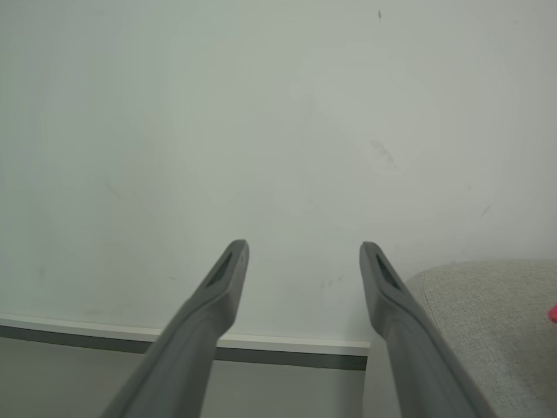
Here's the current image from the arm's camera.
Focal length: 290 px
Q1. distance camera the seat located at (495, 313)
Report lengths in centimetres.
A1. Maybe 20.8 centimetres.

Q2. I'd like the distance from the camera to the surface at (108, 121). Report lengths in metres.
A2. Somewhere near 0.440 metres.

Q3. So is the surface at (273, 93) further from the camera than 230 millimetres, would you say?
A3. Yes.

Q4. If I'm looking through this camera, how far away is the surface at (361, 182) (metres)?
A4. Its depth is about 0.408 metres.

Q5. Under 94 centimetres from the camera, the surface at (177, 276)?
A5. Yes.

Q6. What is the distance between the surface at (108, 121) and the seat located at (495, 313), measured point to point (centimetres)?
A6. I'd say 52.7 centimetres.

